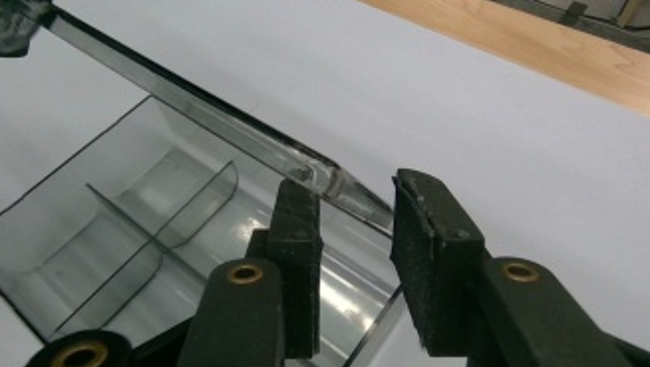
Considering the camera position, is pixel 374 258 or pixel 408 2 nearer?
pixel 374 258

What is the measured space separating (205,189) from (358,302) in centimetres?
10.3

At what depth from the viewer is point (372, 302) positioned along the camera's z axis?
21.5 centimetres

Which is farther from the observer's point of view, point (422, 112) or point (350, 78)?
point (350, 78)

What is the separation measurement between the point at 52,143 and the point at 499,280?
33.0cm

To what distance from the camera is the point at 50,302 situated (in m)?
0.233

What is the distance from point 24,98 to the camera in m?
0.342

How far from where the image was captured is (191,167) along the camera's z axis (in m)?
0.276

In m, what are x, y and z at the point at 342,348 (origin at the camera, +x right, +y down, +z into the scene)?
(0.009, 0.078, 0.203)

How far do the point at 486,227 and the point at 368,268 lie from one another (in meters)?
0.069

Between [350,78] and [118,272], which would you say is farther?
[350,78]

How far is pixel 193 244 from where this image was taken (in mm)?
244

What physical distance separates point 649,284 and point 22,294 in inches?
12.92

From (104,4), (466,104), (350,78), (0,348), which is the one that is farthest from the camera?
(104,4)

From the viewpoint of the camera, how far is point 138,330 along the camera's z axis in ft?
0.715

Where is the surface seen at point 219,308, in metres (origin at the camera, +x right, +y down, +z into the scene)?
(-0.016, 0.019, 0.064)

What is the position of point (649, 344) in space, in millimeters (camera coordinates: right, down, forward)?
(149, 74, 192)

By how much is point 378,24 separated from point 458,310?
0.318 m

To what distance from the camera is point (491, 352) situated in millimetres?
66

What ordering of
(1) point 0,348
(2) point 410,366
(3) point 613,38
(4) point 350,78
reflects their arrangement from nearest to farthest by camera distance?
(2) point 410,366
(1) point 0,348
(4) point 350,78
(3) point 613,38

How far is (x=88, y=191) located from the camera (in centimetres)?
24.7

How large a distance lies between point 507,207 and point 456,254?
7.43 inches

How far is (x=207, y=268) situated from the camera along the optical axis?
234 mm
